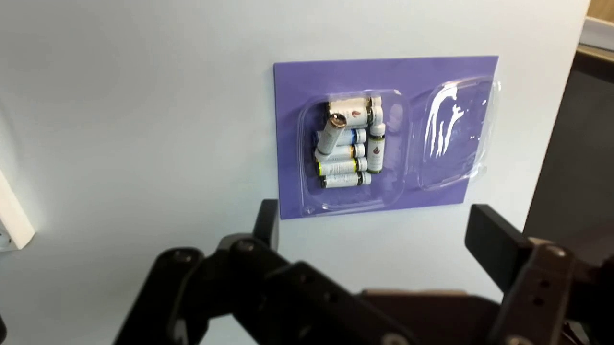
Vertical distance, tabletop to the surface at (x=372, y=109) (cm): 3.9
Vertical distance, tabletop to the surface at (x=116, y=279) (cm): 0.0
